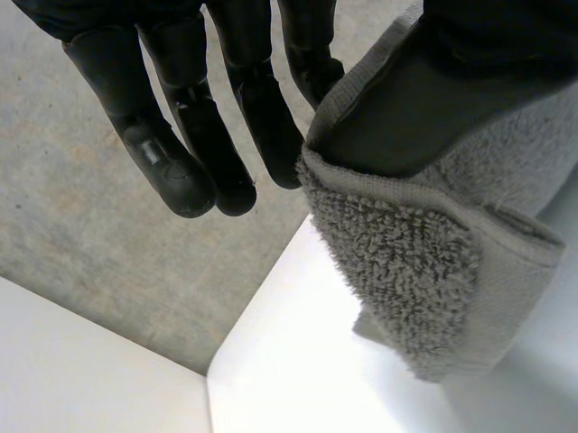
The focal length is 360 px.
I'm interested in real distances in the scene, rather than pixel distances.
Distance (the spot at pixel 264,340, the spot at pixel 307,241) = 20.6 cm.
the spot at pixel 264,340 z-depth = 59.5 cm.
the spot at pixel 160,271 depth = 71.1 cm.
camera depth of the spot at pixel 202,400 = 64.8 cm.
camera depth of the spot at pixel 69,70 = 62.6 cm.
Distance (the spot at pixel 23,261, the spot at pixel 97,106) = 31.4 cm.
